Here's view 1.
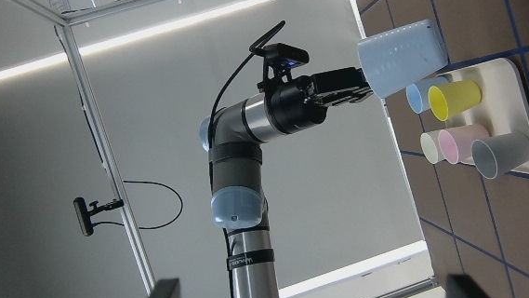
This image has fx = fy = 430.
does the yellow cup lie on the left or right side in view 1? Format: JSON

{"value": "right"}

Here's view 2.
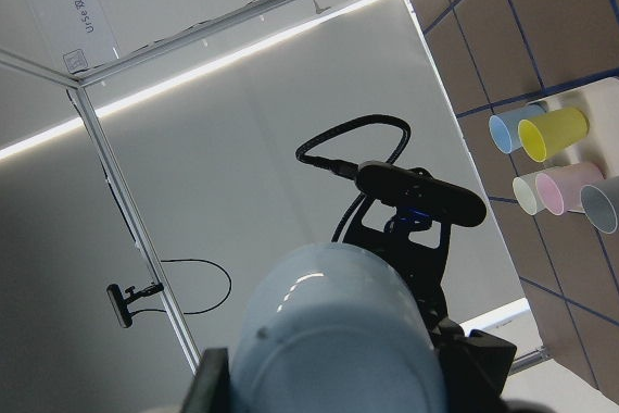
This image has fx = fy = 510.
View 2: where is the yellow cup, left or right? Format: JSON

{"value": "right"}

